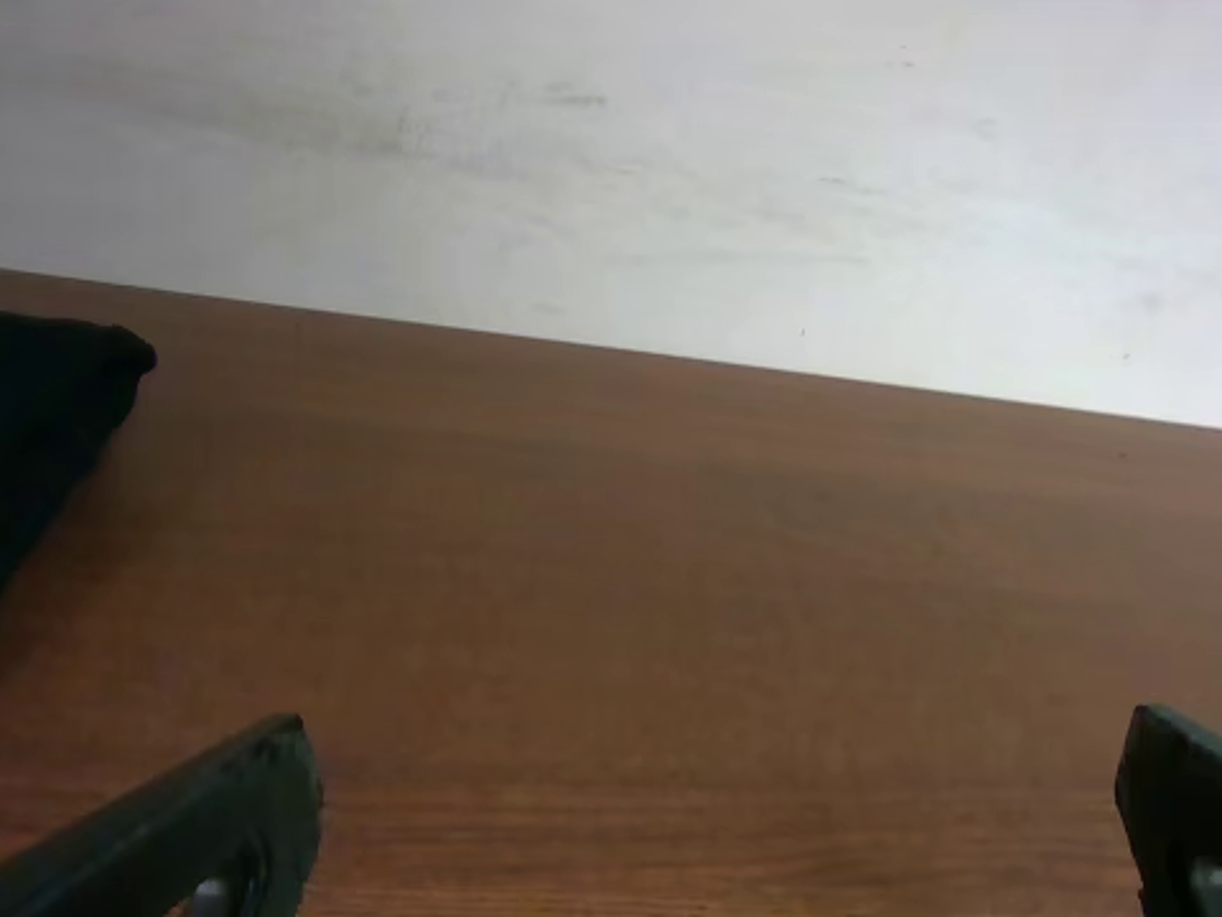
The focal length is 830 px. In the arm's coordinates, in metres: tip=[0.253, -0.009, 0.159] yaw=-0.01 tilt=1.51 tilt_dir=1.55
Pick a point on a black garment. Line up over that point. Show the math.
Black garment: pixel (24, 383)
Going straight down, the gripper lands: below the image
Gap right in the image ≈ -0.271 m
Gap up in the image ≈ 0.240 m
Image right, in the arm's axes = (cos(yaw), sin(yaw)) = (cos(-0.01), sin(-0.01)) = (1.000, -0.010)
Image up, in the arm's axes = (-sin(yaw), cos(yaw)) = (0.010, 1.000)
Move = gap right * image right + gap up * image up = -0.271 * (1.000, -0.010) + 0.240 * (0.010, 1.000) = (-0.269, 0.243) m
Goal = tip + move = (0.253, -0.009) + (-0.269, 0.243) = (-0.016, 0.234) m
Length of the move = sqrt((-0.269)^2 + 0.243^2) = 0.363 m
Already lined up (within 0.02 m)? 0.363 >= 0.02, so no
